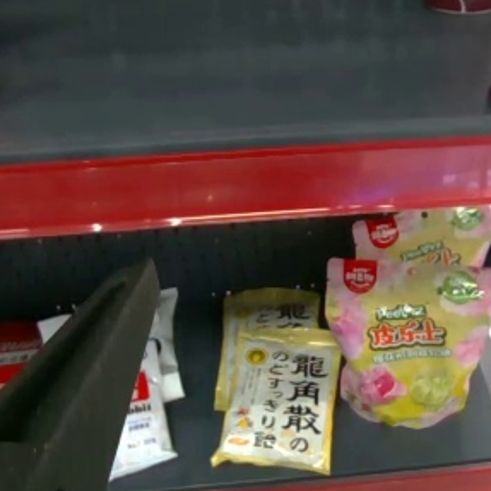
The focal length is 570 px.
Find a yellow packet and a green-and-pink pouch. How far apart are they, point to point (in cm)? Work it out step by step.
Yellow packet: pixel (278, 401), depth: about 68.0 cm
Green-and-pink pouch: pixel (414, 324), depth: about 60.2 cm
Offset in the image plane: about 18.0 cm
Depth offset = 68.0 - 60.2 = 7.8 cm
Straight-line distance = sqrt(offset in the image plane^2 + depth offset^2) = sqrt(18.0^2 + 7.8^2) = 19.6 cm
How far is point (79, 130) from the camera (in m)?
0.326
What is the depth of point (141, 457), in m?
0.633
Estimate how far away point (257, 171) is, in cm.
31.3
